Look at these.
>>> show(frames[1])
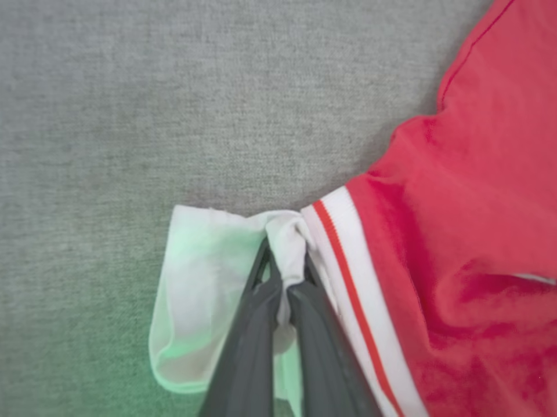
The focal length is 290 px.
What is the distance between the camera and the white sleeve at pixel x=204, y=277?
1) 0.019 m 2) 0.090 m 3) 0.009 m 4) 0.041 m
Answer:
2) 0.090 m
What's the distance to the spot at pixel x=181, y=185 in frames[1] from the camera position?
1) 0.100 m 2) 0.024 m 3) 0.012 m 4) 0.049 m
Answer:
1) 0.100 m
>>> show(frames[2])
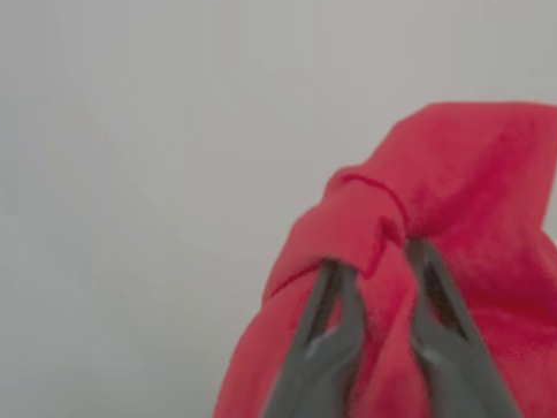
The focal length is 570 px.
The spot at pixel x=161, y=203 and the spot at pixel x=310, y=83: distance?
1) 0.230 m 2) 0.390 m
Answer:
1) 0.230 m
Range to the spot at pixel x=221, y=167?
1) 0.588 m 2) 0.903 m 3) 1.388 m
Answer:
1) 0.588 m
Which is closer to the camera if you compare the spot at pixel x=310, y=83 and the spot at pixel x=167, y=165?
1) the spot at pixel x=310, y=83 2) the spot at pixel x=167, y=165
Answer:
1) the spot at pixel x=310, y=83
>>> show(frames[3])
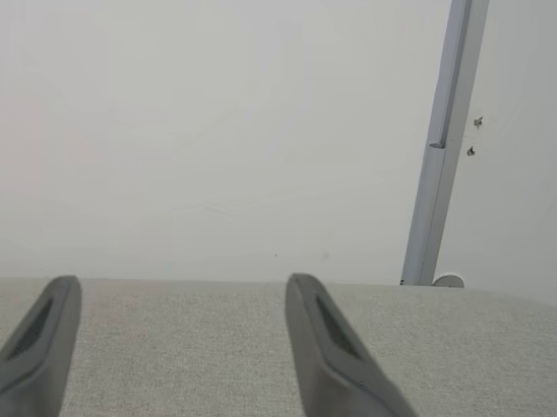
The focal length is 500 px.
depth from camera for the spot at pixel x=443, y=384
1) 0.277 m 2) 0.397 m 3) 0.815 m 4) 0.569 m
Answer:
2) 0.397 m
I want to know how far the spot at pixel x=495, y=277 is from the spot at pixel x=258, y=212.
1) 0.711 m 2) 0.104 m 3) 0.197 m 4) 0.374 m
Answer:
4) 0.374 m
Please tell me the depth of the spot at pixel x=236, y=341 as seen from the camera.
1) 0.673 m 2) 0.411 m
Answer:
2) 0.411 m
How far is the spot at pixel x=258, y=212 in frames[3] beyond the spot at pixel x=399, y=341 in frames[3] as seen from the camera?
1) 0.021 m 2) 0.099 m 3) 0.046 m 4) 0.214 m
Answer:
4) 0.214 m
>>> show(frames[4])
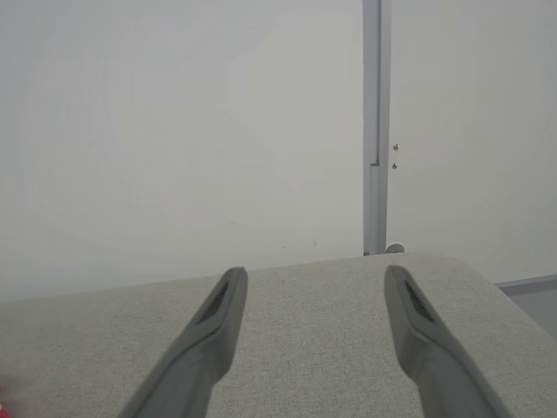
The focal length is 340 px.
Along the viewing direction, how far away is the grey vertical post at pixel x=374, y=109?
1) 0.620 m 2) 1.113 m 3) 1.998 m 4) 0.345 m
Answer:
1) 0.620 m
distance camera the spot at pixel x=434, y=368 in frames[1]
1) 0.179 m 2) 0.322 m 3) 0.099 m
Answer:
3) 0.099 m
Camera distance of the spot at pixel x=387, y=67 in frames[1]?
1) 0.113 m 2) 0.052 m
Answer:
1) 0.113 m
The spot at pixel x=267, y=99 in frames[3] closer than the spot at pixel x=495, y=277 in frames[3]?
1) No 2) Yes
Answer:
2) Yes
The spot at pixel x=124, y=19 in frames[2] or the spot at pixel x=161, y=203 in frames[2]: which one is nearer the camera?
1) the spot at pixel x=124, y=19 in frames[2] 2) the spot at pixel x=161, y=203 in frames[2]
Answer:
1) the spot at pixel x=124, y=19 in frames[2]
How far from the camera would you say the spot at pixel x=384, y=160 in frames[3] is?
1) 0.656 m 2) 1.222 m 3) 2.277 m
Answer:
1) 0.656 m
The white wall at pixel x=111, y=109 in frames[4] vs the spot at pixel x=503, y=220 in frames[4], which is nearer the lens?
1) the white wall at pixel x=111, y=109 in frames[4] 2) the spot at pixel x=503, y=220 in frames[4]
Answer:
1) the white wall at pixel x=111, y=109 in frames[4]
